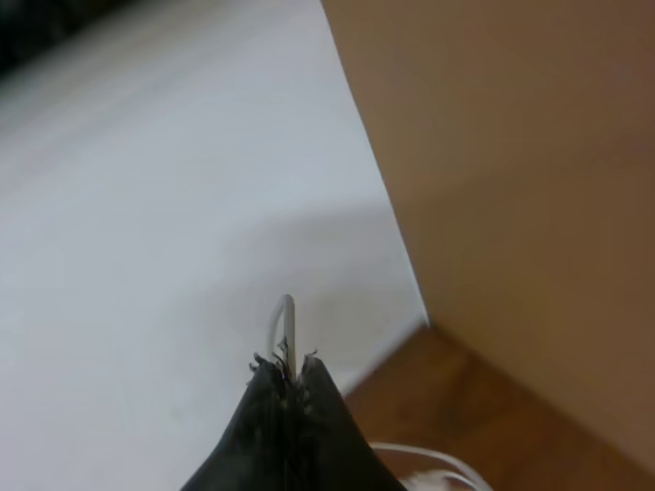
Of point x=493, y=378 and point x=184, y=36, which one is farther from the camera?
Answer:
Point x=493, y=378.
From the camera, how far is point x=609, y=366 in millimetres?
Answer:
About 300 millimeters.
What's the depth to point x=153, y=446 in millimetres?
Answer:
About 340 millimeters.
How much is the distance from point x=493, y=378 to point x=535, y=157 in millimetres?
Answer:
About 268 millimeters.
